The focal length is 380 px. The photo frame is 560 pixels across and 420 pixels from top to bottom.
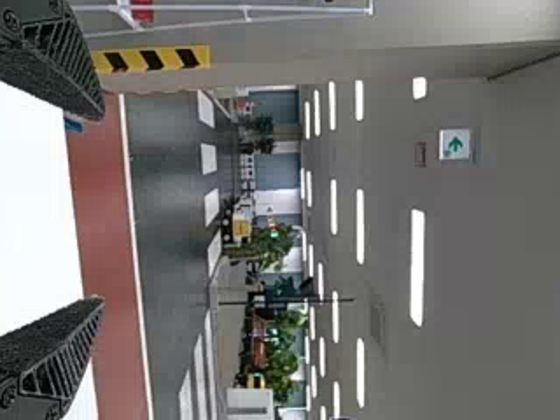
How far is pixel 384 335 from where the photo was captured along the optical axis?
5619 mm

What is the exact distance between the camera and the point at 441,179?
11.963 ft

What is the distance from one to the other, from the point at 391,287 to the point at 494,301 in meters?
2.383

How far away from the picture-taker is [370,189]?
6060mm

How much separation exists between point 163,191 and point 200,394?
3.141 meters

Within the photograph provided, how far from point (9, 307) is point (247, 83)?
92.12 inches

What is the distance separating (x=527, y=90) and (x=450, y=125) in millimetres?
984

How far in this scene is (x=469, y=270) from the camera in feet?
10.537

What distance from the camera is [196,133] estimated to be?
6195mm

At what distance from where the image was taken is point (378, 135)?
547.5cm

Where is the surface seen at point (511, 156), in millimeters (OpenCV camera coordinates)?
(1534, -356, 2619)

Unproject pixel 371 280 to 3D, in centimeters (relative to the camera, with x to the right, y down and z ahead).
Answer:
(145.5, 113.5, 619.8)

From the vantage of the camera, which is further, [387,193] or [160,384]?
[387,193]

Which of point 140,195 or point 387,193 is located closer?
point 140,195

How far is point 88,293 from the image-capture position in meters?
2.189

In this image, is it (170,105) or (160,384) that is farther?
(170,105)

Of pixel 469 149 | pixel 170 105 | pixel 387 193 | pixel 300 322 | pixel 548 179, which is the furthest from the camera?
pixel 300 322

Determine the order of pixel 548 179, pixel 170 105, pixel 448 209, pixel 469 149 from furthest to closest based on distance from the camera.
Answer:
1. pixel 170 105
2. pixel 448 209
3. pixel 469 149
4. pixel 548 179

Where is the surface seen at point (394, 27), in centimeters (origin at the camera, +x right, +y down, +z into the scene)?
(57.2, -92.2, 193.9)

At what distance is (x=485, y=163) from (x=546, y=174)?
624 mm

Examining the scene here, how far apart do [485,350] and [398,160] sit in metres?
2.438

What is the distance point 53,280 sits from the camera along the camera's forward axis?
1.427ft

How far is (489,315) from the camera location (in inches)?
116.71
